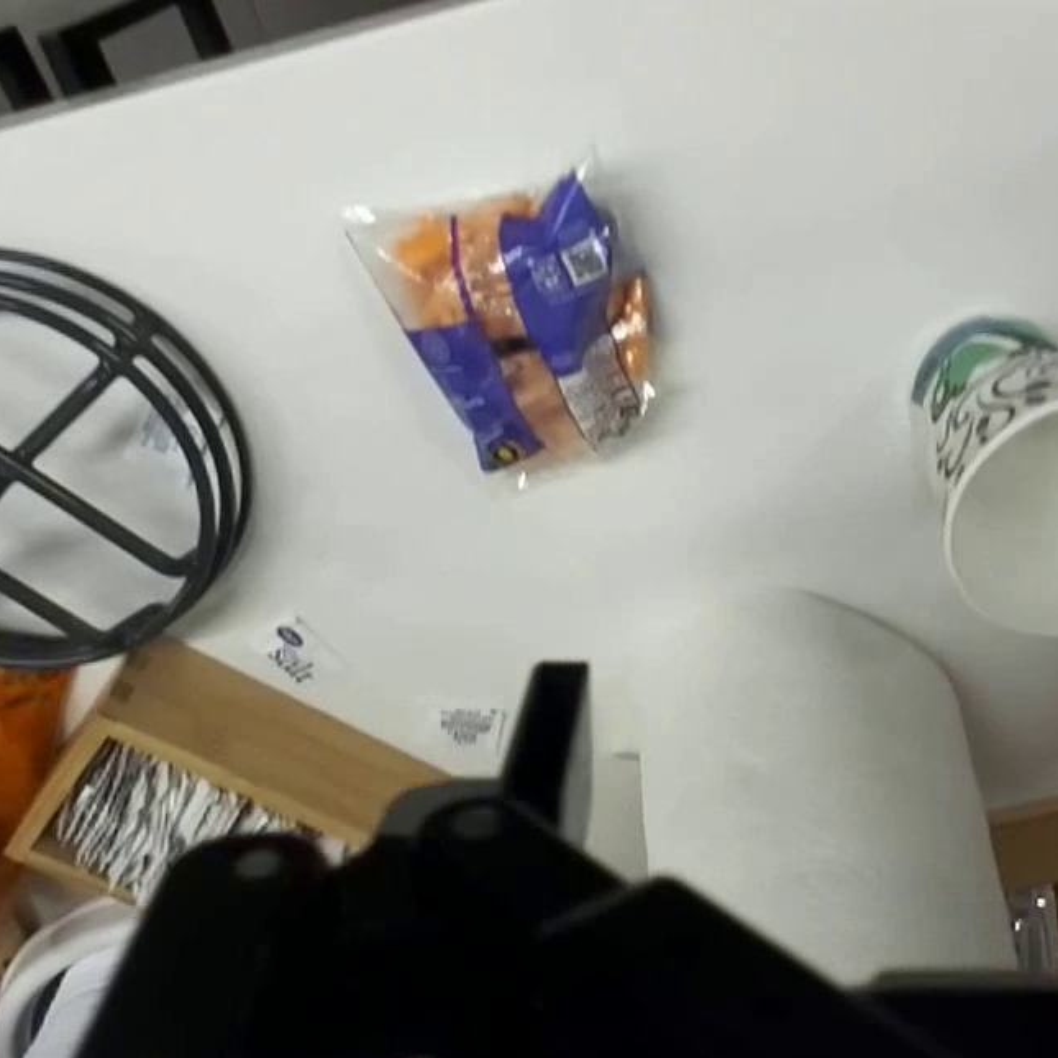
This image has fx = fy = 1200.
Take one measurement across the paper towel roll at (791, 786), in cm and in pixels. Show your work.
Physical size ~ 13.6 cm
Endpoints: (640, 801), (975, 769)
Size in pixels = sqrt((975 - 640)**2 + (801 - 769)**2) = 337 px
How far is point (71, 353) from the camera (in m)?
0.438
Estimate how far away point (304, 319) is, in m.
0.440
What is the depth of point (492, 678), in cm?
53.8
